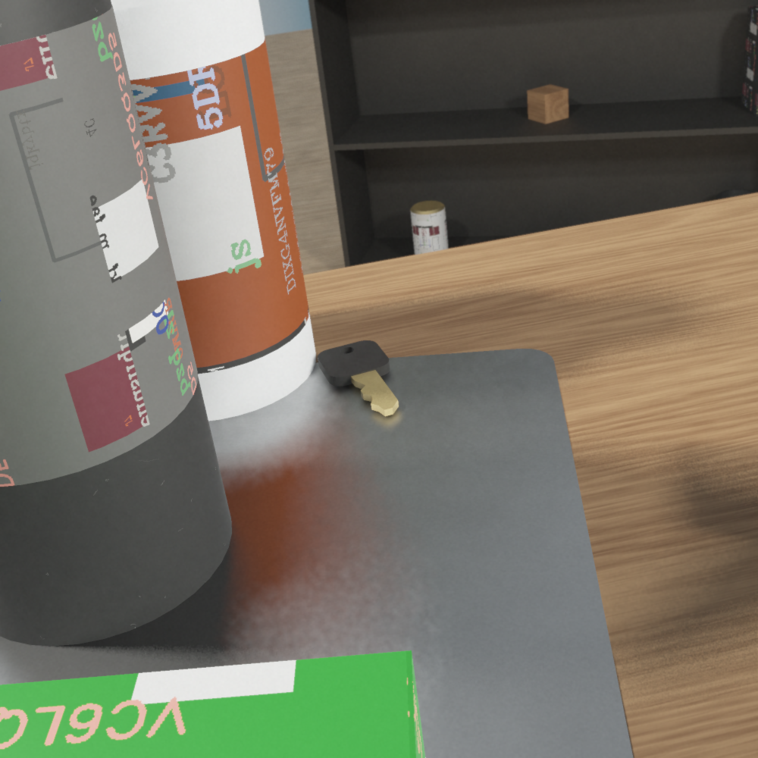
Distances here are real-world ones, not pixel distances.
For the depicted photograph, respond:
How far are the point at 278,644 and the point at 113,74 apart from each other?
111mm

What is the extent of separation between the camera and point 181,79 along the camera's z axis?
0.229 m

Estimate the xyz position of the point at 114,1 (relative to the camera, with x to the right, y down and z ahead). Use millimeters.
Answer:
(-59, -84, 219)

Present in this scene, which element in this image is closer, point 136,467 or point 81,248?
point 81,248

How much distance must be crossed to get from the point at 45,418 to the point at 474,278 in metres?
0.189

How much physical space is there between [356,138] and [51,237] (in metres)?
1.730

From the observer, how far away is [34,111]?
15.5 centimetres

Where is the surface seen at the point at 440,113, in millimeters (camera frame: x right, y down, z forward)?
(121, -520, 1928)

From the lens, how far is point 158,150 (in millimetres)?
234

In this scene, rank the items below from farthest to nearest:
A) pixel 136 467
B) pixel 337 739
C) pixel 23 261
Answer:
pixel 136 467 → pixel 23 261 → pixel 337 739

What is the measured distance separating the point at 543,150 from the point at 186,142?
1781 mm

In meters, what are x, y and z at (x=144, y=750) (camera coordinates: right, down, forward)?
(-0.033, 0.053, 0.141)

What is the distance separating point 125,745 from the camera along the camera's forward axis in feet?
0.465

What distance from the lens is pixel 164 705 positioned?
14.8cm

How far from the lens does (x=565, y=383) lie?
26.9cm

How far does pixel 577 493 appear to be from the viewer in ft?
0.739

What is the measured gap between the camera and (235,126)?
0.790ft

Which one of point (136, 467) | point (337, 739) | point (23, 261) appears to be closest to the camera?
point (337, 739)

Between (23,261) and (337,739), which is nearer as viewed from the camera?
(337,739)

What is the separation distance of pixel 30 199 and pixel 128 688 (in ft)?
0.260

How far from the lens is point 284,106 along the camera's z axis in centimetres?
325.7

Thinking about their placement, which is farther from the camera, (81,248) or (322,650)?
(322,650)

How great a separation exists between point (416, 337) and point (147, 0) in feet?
0.415
